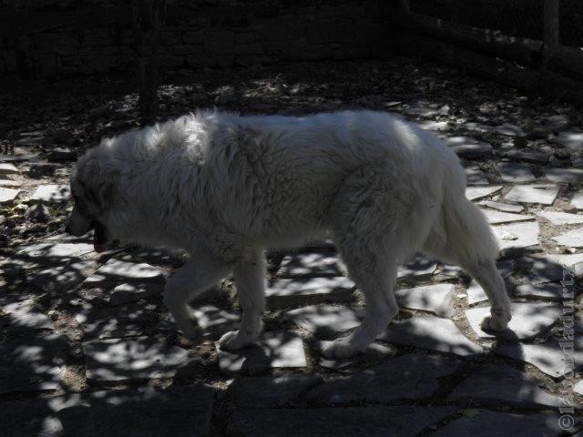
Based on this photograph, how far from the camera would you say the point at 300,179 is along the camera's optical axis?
4.28 m

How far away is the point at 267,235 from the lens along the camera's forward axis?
4.45 metres

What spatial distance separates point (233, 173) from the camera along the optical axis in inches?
172

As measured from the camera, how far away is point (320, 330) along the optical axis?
4.56 meters

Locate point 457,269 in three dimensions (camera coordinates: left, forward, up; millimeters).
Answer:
(-1184, 5281, -360)

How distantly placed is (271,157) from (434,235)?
3.48 feet

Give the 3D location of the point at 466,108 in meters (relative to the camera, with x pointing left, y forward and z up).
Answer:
(-2.22, 9.37, 1.39)

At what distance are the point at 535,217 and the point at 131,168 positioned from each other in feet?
10.7

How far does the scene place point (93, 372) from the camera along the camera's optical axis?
13.7ft

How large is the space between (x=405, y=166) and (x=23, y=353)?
8.19ft

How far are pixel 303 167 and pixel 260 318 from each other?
97 centimetres

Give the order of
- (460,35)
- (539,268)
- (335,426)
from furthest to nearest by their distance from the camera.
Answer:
(460,35)
(539,268)
(335,426)

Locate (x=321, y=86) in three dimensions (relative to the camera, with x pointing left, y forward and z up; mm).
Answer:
(-442, 11055, 1963)

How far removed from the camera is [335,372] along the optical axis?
160 inches

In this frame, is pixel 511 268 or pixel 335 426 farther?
pixel 511 268

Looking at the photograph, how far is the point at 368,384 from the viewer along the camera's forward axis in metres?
3.88

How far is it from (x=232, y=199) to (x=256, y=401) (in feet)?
3.92

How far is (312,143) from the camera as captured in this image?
431cm

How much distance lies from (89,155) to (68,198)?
2546 mm

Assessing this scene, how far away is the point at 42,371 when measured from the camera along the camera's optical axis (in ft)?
13.7

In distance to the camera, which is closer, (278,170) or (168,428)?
(168,428)

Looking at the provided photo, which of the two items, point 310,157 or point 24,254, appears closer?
point 310,157

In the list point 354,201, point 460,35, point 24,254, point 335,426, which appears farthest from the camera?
point 460,35
